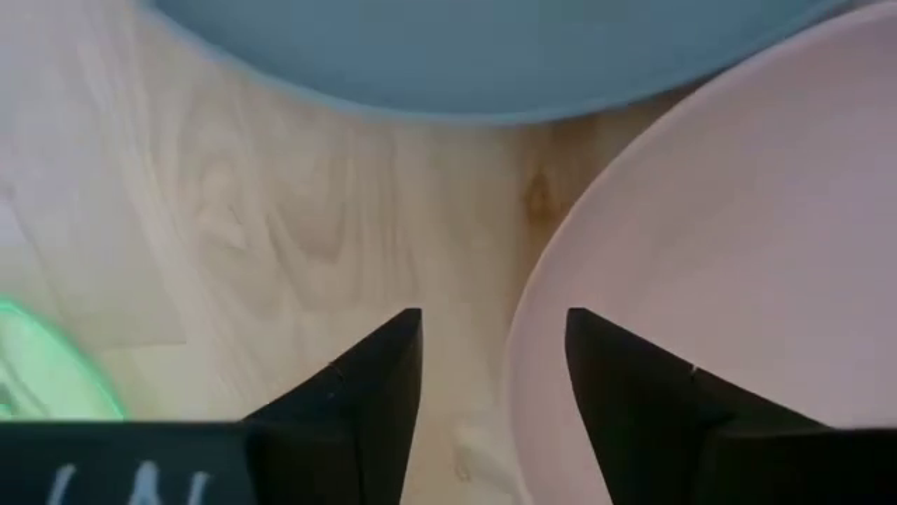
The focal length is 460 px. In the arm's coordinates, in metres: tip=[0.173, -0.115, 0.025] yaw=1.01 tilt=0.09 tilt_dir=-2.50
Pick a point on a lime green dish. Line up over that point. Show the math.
Lime green dish: at (53, 385)
Spot straight below the gripper: (494, 283)
Gap right in the picture ~ -0.178 m
Gap up in the picture ~ -0.054 m
Picture right, in the arm's axes = (cos(yaw), sin(yaw)) = (cos(1.01), sin(1.01)) = (0.532, 0.847)
Picture up, in the arm's axes = (-sin(yaw), cos(yaw)) = (-0.847, 0.532)
Move = gap right * picture right + gap up * picture up = -0.178 * (0.532, 0.847) + (-0.054) * (-0.847, 0.532) = (-0.049, -0.179) m
New position = tip + move = (0.173, -0.115) + (-0.049, -0.179) = (0.124, -0.294) m
Length of the move = sqrt((-0.049)**2 + (-0.179)**2) = 0.186 m
Lined up already (within 0.02 m)? 0.186 >= 0.02, so no
